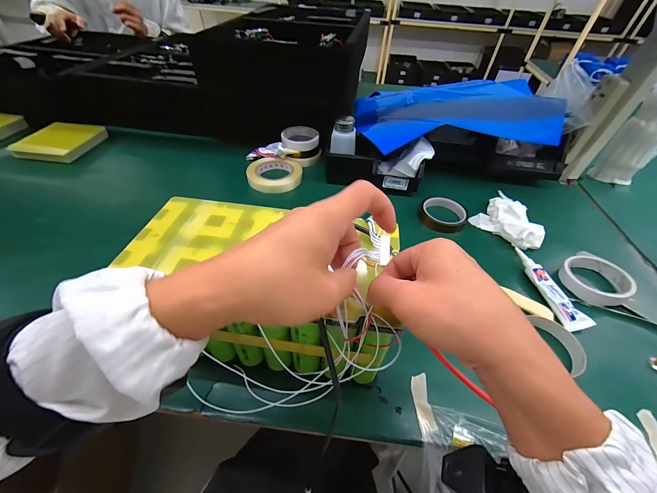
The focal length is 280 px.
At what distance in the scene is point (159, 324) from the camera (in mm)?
136

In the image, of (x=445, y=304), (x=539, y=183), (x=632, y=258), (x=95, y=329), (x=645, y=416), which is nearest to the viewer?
(x=95, y=329)

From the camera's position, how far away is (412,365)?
35.3 centimetres

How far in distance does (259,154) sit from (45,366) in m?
0.628

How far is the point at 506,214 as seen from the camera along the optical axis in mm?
516

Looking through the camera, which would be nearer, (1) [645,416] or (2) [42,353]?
(2) [42,353]

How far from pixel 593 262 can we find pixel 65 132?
1200mm

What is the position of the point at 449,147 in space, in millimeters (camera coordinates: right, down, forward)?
(314, -257, 724)

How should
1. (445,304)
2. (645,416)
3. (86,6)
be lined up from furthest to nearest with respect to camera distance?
(86,6)
(645,416)
(445,304)

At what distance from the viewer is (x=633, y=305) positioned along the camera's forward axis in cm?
42.7

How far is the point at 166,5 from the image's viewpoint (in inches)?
43.21

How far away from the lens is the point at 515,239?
19.12 inches

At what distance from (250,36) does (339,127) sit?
37.5 cm

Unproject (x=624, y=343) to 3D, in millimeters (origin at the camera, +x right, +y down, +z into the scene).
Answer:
(417, 137, 392)

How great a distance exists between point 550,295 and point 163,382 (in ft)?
1.652

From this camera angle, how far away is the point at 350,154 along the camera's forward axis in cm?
59.8

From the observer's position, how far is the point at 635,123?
0.575m

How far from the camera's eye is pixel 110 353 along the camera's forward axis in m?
0.121

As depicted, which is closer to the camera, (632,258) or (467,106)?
(632,258)

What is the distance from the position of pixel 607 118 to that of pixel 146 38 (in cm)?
138.6

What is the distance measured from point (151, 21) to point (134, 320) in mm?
1476

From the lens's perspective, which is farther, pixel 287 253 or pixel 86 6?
pixel 86 6

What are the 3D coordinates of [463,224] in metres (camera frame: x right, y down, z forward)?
(0.263, -0.042, 0.541)
